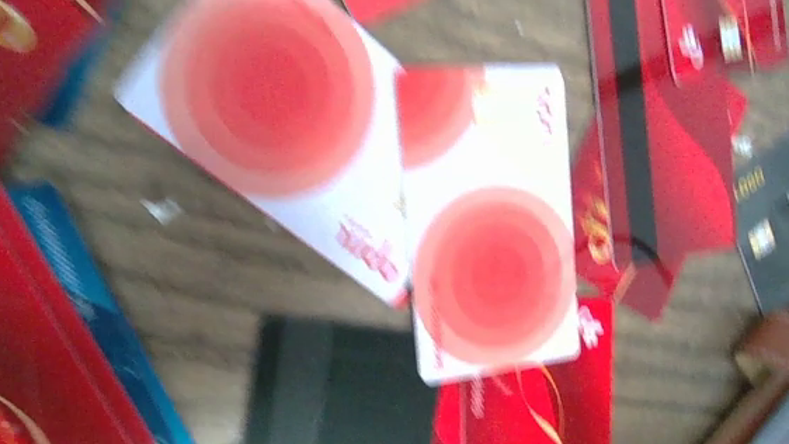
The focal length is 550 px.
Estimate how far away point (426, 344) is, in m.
0.154
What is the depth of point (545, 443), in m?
0.170
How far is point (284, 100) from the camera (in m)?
0.138
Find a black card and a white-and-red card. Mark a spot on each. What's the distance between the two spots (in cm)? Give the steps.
Black card: at (763, 180), depth ≈ 19.1 cm
White-and-red card: at (485, 129), depth ≈ 15.6 cm
Difference in the image plane ≈ 10.7 cm
Depth difference = 19.1 - 15.6 = 3.5 cm
Straight-line distance = √(difference in the image plane² + depth difference²) = √(10.7² + 3.5²) = 11.3 cm
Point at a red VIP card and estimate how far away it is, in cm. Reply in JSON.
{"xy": [666, 134], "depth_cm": 17.6}
